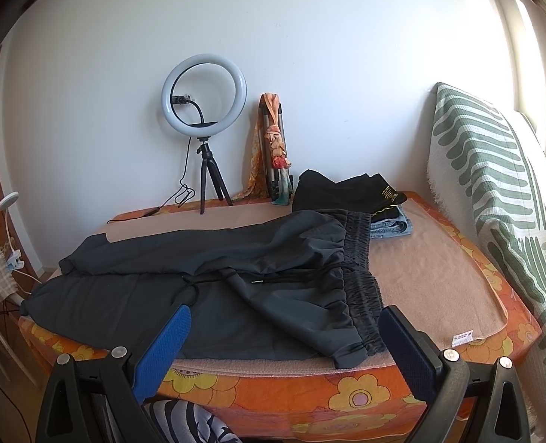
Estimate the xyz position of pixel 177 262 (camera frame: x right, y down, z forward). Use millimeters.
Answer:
(-188, 77, 421)

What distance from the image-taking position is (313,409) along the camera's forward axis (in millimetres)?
182

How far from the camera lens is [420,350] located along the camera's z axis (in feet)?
0.21

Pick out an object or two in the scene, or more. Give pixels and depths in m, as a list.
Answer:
- bed (359, 391): 0.191 m

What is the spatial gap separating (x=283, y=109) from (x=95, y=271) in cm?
68.9

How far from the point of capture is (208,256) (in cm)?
42.5

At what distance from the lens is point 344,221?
0.45 m

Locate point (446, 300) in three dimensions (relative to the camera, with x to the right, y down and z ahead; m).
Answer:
(0.282, 0.124, 0.280)

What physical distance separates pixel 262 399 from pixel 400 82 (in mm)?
863

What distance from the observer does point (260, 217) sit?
611 mm

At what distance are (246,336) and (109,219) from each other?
94.6 centimetres

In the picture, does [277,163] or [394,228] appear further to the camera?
[277,163]

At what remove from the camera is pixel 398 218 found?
430 mm

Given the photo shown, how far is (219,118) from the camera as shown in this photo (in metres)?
0.67

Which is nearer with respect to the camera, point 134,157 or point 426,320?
point 426,320

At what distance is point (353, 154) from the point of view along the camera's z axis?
699 millimetres

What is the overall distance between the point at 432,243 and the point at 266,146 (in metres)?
0.50
